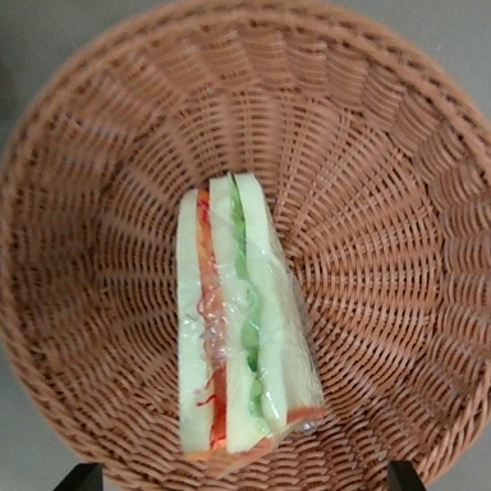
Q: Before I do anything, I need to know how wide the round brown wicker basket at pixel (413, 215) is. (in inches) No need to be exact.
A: Somewhere near 11 in.
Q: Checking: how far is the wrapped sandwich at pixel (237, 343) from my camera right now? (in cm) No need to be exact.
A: 22 cm.
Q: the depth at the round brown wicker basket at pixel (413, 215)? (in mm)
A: Roughly 290 mm.
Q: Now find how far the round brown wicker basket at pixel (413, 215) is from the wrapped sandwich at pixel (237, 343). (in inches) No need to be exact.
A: That's roughly 5 in.
